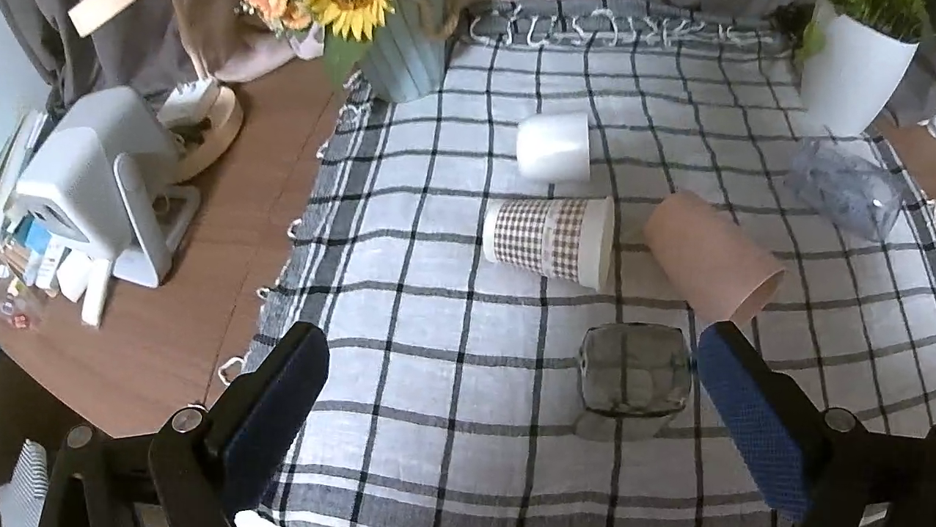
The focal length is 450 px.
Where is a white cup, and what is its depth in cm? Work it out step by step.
Pixel: (552, 141)
Opposite edges: (516, 148), (589, 147)
Apparent size = √((589 - 516)² + (148 - 147)²) = 73 px
True size ≈ 6.4 cm
Depth = focal length × true size / apparent size = 450 × 6.4 / 73 = 39.5 cm
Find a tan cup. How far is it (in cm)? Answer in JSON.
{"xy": [728, 277], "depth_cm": 28.4}
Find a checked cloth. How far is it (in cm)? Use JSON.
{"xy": [438, 445], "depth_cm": 28.4}
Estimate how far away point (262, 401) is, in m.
0.072
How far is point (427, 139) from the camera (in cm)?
48.5
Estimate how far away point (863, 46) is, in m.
0.352
